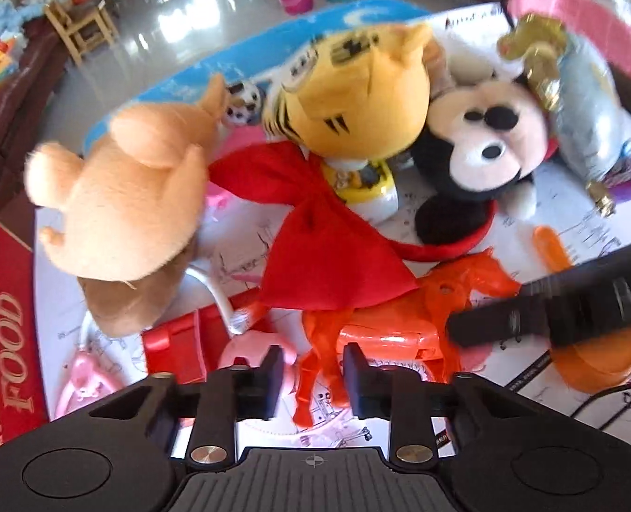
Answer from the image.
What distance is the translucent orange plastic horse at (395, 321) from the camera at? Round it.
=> 19 centimeters
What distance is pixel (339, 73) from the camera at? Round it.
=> 17 centimeters
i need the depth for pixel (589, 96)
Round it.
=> 17 centimeters
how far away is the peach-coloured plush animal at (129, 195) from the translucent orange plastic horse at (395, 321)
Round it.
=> 17 centimeters
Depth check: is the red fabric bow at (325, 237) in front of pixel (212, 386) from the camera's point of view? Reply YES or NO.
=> NO
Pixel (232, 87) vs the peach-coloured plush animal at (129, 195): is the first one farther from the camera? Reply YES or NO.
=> YES
